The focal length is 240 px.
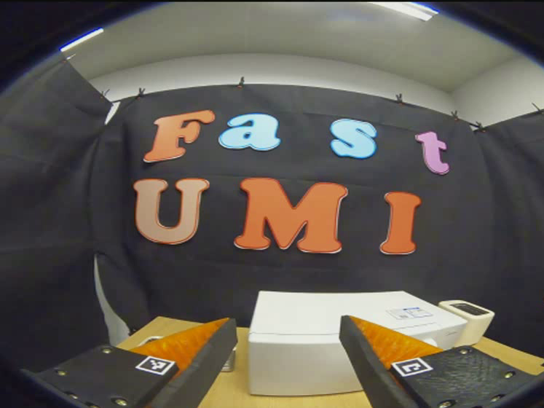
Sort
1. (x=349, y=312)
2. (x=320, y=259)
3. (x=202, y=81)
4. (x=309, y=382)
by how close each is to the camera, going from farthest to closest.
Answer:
(x=202, y=81)
(x=320, y=259)
(x=349, y=312)
(x=309, y=382)

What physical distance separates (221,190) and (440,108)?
1.668 m

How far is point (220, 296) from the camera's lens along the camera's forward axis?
75.6 cm

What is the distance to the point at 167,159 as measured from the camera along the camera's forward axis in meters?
0.869

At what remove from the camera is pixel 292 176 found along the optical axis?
2.661 ft

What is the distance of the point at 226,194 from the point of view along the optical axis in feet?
2.656

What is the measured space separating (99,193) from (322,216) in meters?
0.989

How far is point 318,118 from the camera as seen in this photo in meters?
0.899

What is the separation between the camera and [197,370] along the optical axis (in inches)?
3.02

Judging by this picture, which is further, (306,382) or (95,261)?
(95,261)

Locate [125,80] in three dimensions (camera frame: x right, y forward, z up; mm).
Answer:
(-921, 1063, 926)

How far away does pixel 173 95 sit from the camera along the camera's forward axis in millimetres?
966

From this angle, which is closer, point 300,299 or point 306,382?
point 306,382

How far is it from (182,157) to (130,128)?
391 mm

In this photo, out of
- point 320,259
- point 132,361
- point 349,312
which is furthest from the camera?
point 320,259

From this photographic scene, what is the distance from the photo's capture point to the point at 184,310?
769mm

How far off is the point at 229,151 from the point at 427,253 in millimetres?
889

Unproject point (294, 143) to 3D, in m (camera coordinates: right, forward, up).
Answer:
(0.085, 0.867, 0.264)

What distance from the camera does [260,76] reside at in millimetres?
1141

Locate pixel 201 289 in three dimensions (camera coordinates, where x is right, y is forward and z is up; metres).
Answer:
(-0.261, 0.765, -0.346)

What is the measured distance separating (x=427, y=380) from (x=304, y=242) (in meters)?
0.712

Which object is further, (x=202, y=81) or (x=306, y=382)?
(x=202, y=81)

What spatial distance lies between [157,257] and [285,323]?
621 mm
